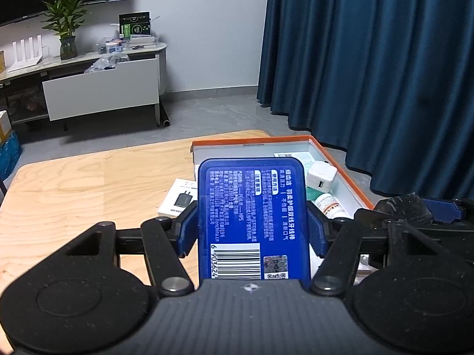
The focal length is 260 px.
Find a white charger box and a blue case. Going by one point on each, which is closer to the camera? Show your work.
White charger box: pixel (320, 176), depth ≈ 39.3 cm
Blue case: pixel (253, 227), depth ≈ 12.4 cm
Comparison: 12.4 < 39.3
Closer: blue case
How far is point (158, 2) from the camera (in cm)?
132.0
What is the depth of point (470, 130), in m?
0.674
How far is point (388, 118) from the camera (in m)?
0.989
